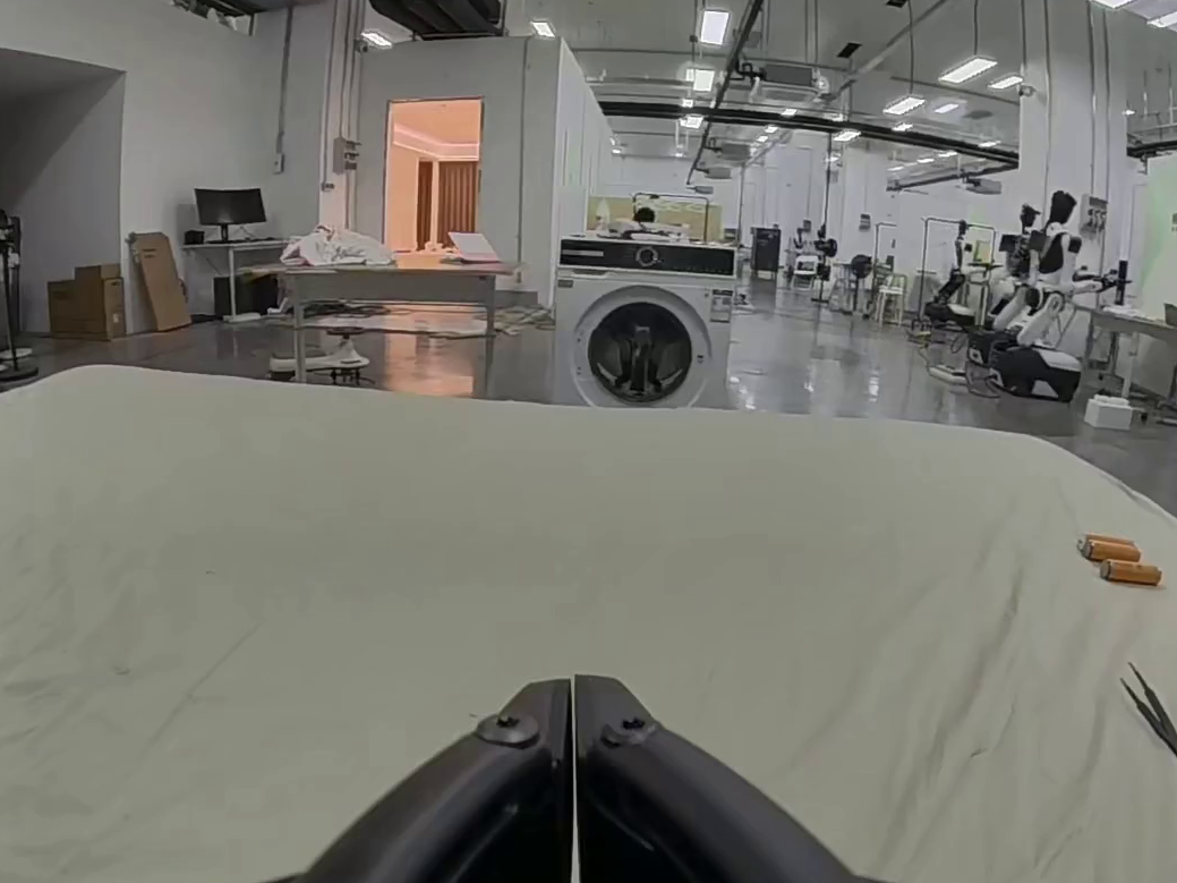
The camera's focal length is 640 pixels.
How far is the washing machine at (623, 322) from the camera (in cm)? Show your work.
True size ~ 57.9 cm
Opposite edges: (555, 318), (729, 329)
Size in the image = sqrt((729 - 555)**2 + (329 - 318)**2) = 174 px
Depth = focal length * true size / size in the image = 640 * 57.9 / 174 = 213.0 cm
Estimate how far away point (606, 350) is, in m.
2.250
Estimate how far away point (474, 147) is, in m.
6.959
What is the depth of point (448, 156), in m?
7.086
